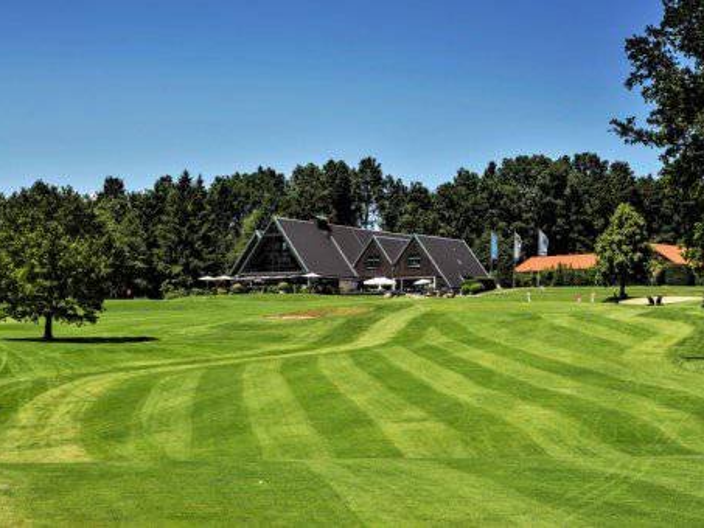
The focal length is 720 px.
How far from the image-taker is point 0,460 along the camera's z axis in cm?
1566

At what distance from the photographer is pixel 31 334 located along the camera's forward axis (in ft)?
152

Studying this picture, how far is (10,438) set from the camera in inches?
707

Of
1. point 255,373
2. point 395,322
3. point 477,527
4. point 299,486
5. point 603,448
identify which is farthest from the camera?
point 395,322

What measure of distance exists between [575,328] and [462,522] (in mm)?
27296

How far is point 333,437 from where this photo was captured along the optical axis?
1607cm

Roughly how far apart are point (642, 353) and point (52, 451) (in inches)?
877

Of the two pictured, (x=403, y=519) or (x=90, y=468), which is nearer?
(x=403, y=519)

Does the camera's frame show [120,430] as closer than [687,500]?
No

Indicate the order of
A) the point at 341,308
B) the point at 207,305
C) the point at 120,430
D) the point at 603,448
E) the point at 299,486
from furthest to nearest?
the point at 207,305
the point at 341,308
the point at 120,430
the point at 603,448
the point at 299,486

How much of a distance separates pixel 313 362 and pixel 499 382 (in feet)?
26.9

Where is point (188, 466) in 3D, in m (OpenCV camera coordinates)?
(-2.85, 3.54, 12.63)

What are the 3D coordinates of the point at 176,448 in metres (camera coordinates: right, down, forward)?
(-3.90, 4.09, 16.06)

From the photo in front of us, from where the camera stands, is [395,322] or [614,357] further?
[395,322]

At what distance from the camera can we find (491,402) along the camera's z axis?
61.1 ft

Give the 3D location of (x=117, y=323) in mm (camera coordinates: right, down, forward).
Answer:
(-17343, 4431, 53648)

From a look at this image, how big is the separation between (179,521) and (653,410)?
1288 cm

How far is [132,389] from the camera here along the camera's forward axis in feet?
77.7

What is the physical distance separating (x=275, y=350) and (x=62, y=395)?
12.8 metres

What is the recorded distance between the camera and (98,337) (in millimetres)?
42367

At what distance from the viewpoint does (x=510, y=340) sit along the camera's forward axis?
104ft

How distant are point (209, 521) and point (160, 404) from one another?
12810mm

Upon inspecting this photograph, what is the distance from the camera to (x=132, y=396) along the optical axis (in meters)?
22.4
